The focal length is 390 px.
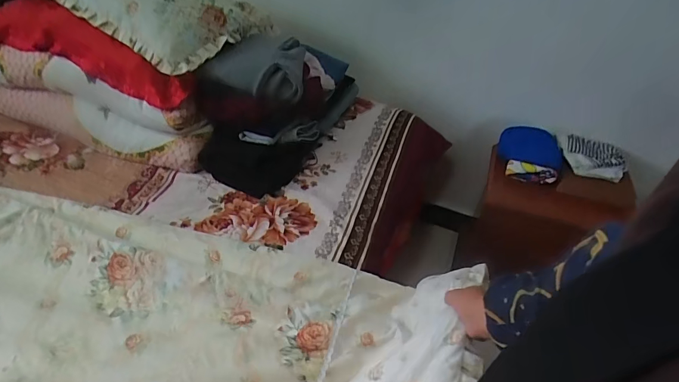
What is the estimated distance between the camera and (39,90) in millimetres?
1025

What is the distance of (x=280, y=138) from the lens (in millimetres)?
1012

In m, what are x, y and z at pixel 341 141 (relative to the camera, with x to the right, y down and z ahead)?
(0.006, -0.145, 1.162)

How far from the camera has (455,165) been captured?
4.940 ft

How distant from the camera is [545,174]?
115.2cm

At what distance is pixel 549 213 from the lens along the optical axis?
1.211 metres

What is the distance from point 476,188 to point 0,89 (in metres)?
1.603

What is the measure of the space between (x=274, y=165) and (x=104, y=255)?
0.457m

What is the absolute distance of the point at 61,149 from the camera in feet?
3.352

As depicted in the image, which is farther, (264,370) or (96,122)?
(96,122)

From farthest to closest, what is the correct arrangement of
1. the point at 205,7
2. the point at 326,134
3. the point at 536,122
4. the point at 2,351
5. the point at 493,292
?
the point at 536,122, the point at 326,134, the point at 205,7, the point at 2,351, the point at 493,292

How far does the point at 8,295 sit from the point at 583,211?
1.429 m

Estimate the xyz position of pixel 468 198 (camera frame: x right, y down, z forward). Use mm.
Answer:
(523, 30, 1624)

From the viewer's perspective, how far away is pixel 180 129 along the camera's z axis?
94.2cm

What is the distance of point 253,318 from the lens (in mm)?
705

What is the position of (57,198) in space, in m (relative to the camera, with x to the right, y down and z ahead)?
(-0.647, 0.018, 0.876)

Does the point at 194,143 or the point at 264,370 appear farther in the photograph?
the point at 194,143

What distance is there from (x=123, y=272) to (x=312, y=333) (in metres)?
0.392

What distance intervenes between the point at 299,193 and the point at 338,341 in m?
0.408

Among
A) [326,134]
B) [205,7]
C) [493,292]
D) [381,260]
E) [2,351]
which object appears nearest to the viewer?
[493,292]

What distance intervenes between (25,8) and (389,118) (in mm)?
1011

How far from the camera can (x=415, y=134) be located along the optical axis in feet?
4.223
